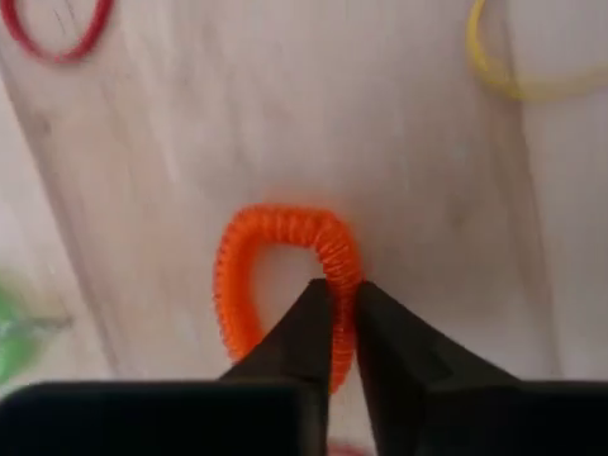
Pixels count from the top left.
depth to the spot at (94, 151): 12.0 cm
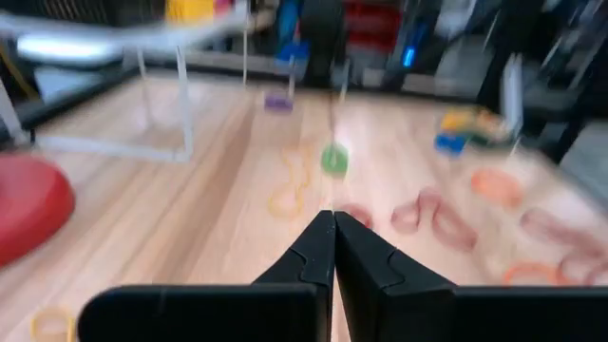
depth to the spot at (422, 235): 30.2 cm
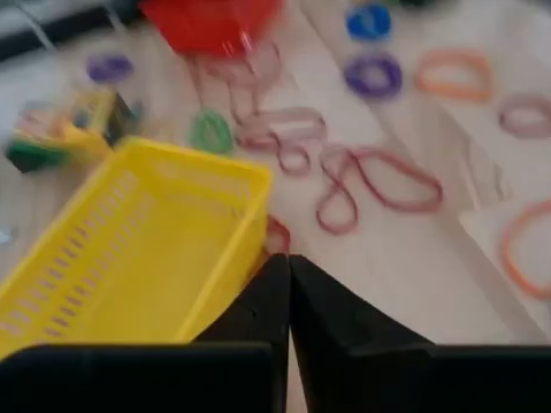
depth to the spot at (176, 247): 25.7 cm
